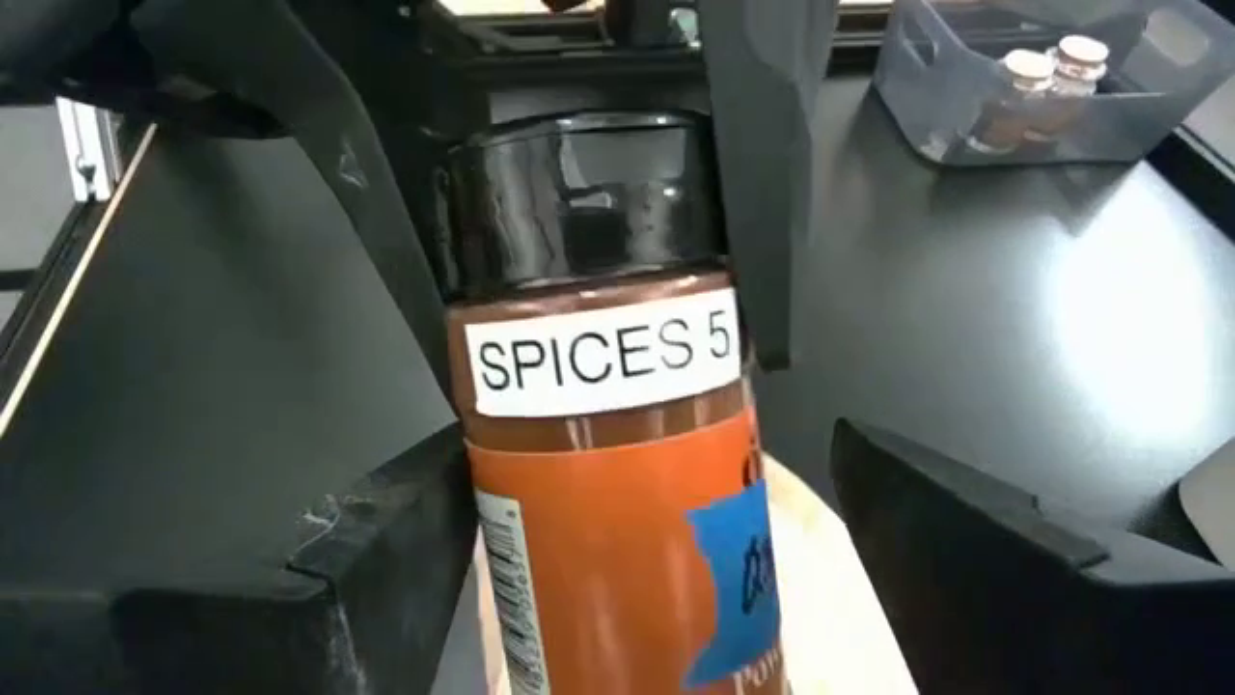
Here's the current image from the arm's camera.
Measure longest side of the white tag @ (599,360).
About 3.5 cm.
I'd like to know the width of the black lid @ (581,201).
About 2.0 cm.
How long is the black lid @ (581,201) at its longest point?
About 3.7 cm.
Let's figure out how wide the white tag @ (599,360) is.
About 1.2 cm.
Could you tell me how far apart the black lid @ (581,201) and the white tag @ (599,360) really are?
About 1.9 cm.
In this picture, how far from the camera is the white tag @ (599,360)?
About 7.7 cm.
